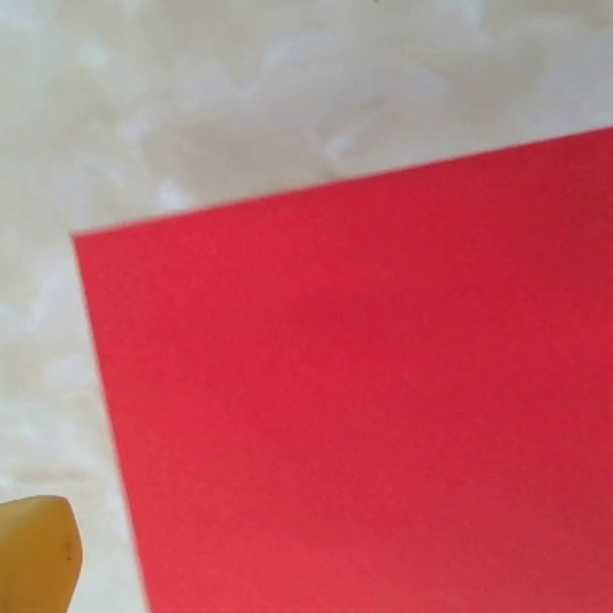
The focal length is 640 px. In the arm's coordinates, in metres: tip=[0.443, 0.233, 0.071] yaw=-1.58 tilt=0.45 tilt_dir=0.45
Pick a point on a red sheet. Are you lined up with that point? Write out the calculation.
Red sheet: pixel (498, 410)
Where the gripper would land: (441, 417)
Offset right in the image ≈ 0.013 m
Offset up in the image ≈ 0.002 m
Image right, in the arm's axes = (cos(yaw), sin(yaw)) = (cos(-1.58), sin(-1.58)) = (-0.009, -1.000)
Image up, in the arm's axes = (-sin(yaw), cos(yaw)) = (1.000, -0.009)
Move = offset right × image right + offset up × image up = 0.013 × (-0.009, -1.000) + 0.002 × (1.000, -0.009) = (0.002, -0.013) m
Goal = tip + move = (0.443, 0.233) + (0.002, -0.013) = (0.445, 0.220) m
Length of the move = √(0.002² + (-0.013)²) = 0.013 m
Lined up (within 0.02 m)? 0.013 < 0.02, so yes
